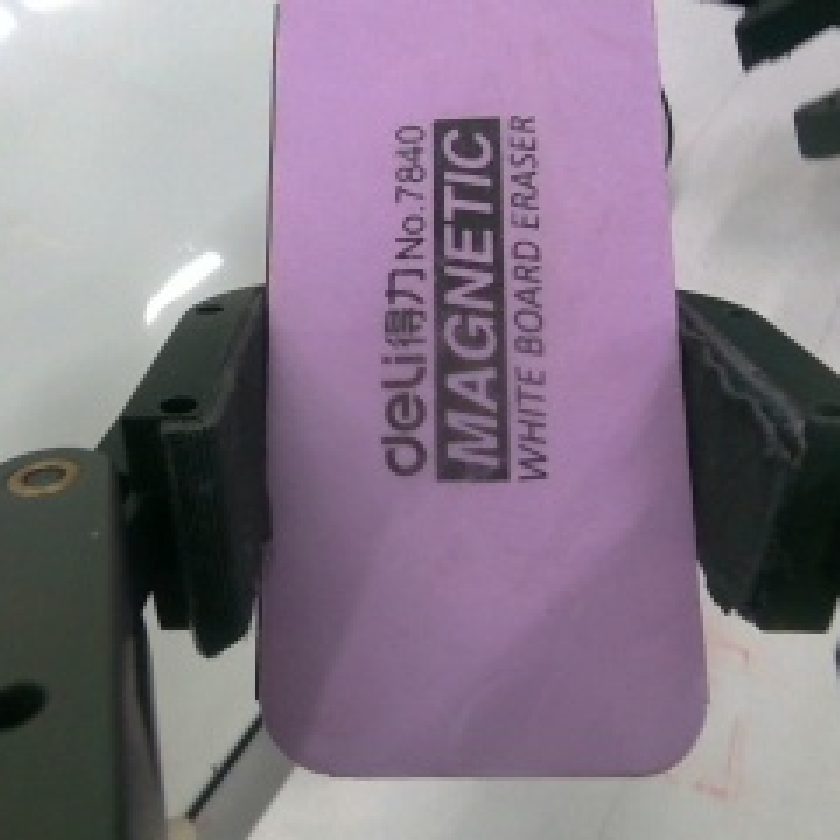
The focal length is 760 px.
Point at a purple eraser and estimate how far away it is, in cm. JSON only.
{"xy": [484, 652], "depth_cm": 9.8}
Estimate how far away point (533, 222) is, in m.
0.106
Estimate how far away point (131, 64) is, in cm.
46.8
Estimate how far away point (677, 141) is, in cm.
38.7
